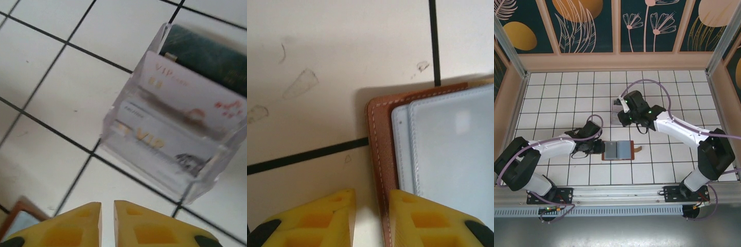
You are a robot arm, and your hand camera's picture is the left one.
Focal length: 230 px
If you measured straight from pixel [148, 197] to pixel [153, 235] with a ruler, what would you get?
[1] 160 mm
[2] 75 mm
1
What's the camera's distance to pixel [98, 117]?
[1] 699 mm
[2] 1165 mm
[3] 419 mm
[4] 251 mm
4
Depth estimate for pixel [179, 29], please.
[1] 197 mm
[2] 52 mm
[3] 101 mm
1
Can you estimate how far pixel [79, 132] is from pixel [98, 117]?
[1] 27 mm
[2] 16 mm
1
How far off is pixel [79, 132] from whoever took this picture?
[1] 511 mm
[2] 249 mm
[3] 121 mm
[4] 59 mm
2
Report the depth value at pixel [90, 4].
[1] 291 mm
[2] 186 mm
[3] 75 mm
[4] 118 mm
1
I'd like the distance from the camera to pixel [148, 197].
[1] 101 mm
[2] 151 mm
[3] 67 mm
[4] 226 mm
4
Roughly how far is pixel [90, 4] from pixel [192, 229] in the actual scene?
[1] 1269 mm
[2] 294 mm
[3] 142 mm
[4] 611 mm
2
